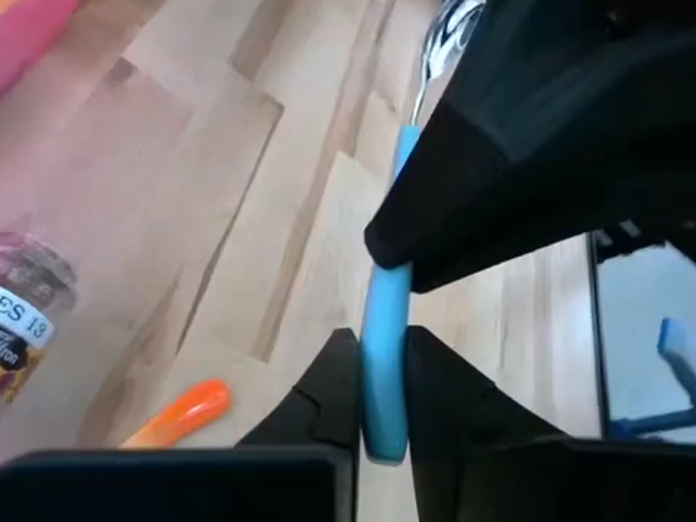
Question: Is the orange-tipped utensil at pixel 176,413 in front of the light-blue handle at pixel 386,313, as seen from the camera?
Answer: no

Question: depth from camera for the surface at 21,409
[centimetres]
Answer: 16.1 cm

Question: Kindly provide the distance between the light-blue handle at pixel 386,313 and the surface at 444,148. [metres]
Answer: 0.037 m

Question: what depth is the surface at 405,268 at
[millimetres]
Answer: 109 mm

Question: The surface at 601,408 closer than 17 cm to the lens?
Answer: no

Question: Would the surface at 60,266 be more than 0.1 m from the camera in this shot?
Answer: yes

